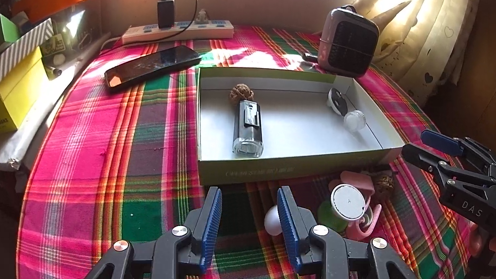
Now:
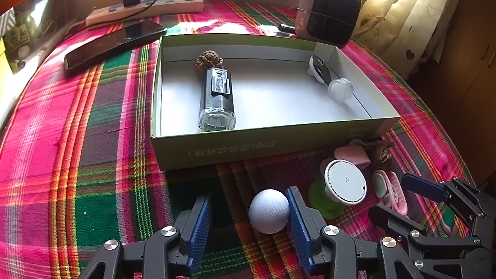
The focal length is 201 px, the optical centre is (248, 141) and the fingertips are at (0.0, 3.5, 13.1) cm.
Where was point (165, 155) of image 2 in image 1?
[207, 174]
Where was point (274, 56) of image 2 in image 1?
[297, 88]
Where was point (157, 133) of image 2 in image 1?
[200, 156]
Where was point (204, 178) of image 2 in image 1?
[236, 194]
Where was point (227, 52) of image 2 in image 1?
[256, 84]
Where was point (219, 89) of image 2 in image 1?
[250, 121]
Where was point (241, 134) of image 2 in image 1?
[267, 161]
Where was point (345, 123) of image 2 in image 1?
[353, 154]
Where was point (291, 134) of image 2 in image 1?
[308, 162]
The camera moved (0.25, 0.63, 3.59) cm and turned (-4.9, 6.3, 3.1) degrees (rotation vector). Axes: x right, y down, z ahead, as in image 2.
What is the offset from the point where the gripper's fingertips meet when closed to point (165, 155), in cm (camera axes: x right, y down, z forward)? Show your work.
In image 1: (207, 174)
Lens distortion: too large to triangulate
Depth by eye ≈ 11.4 cm
Right of the camera ≈ -5.0 cm
Down from the camera ≈ 0.9 cm
Offset = (right, down, depth) − fingertips = (-5.0, 0.9, 11.4) − (0.0, 3.5, 13.1) = (-5.0, -2.6, -1.7) cm
If I closed now, would that point be between the fingertips? no
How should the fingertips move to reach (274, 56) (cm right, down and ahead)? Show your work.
In image 1: (297, 88)
Lens distortion: too large to triangulate
Depth by eye ≈ 24.5 cm
Right of the camera ≈ 3.4 cm
Down from the camera ≈ -11.1 cm
Offset = (right, down, depth) − fingertips = (3.4, -11.1, 24.5) − (0.0, 3.5, 13.1) = (3.4, -14.6, 11.4) cm
If I closed now, would that point be between the fingertips? no
